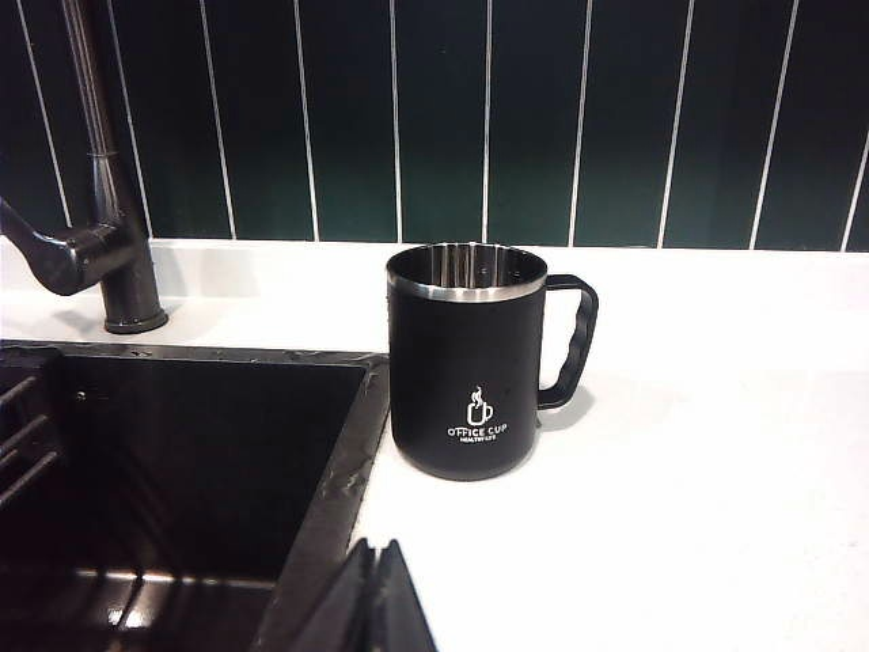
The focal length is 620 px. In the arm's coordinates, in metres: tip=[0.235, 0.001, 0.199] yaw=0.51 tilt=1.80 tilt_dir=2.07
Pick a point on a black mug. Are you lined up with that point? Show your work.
Black mug: pixel (467, 363)
Where the gripper would land if lowered vertically: below the picture
Gap right in the picture ~ 0.019 m
Gap up in the picture ~ 0.199 m
Picture right, in the arm's axes = (cos(yaw), sin(yaw)) = (cos(0.51), sin(0.51)) = (0.873, 0.488)
Picture up, in the arm's axes = (-sin(yaw), cos(yaw)) = (-0.488, 0.873)
Move = gap right * picture right + gap up * picture up = 0.019 * (0.873, 0.488) + 0.199 * (-0.488, 0.873) = (-0.081, 0.183) m
Goal = tip + move = (0.235, 0.001) + (-0.081, 0.183) = (0.154, 0.184) m
Length of the move = sqrt((-0.081)**2 + 0.183**2) = 0.200 m
Lined up (within 0.02 m)? 0.200 >= 0.02, so no
